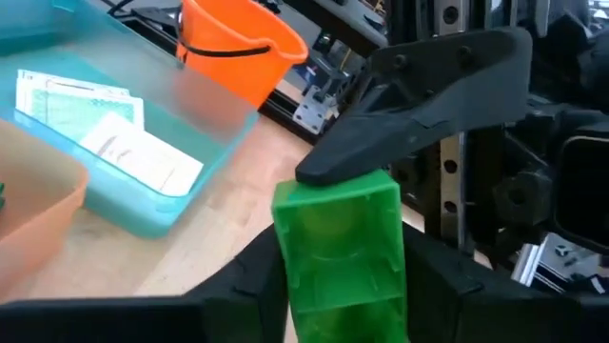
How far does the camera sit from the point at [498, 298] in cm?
5.4 centimetres
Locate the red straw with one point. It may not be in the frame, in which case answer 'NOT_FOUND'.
NOT_FOUND
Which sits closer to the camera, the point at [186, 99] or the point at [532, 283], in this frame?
The point at [186, 99]
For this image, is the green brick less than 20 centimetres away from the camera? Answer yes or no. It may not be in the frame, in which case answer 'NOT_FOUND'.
Yes
